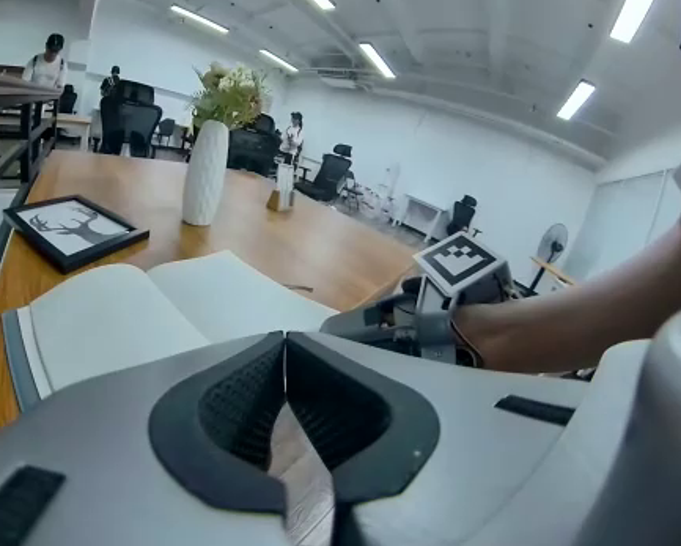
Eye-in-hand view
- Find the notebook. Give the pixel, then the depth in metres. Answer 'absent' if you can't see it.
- (131, 313), 0.2 metres
